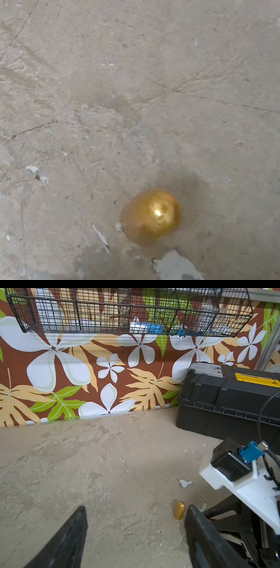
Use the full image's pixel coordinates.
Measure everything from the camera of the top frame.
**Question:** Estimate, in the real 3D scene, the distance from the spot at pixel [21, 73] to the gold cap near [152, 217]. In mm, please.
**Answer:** 95 mm

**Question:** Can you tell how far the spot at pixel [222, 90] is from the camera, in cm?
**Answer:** 20.7 cm

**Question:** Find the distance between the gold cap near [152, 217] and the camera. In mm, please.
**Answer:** 147 mm

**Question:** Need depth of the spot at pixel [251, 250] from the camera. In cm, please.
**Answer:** 18.8 cm

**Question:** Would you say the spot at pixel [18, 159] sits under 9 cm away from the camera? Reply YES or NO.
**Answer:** NO

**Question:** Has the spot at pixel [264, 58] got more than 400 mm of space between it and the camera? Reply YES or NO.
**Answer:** NO

